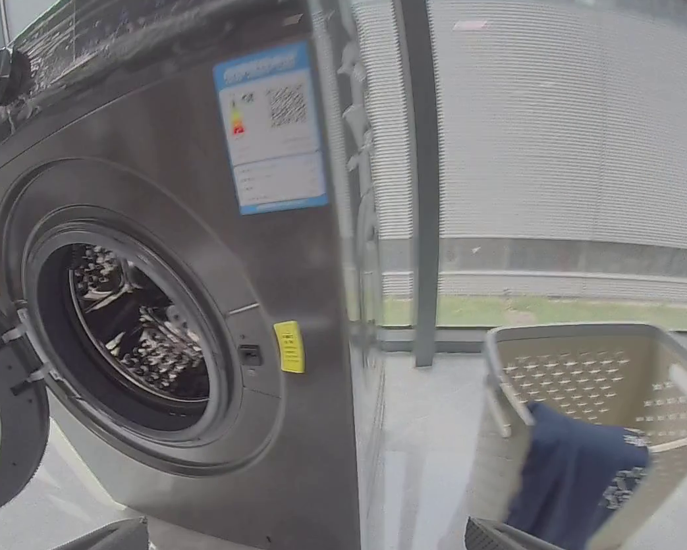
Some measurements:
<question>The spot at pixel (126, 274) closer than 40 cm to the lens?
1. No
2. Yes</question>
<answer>1</answer>
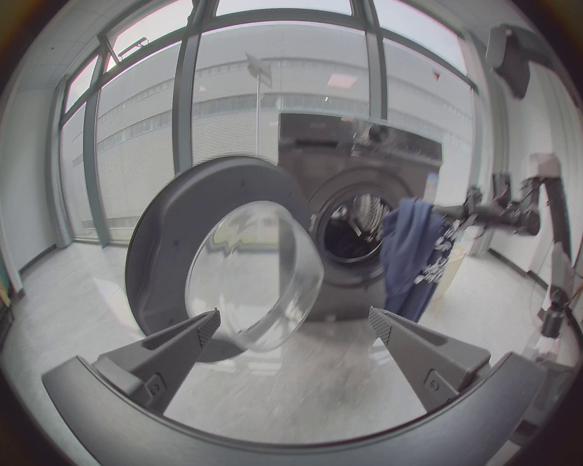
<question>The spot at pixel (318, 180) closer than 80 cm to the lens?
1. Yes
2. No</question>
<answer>1</answer>
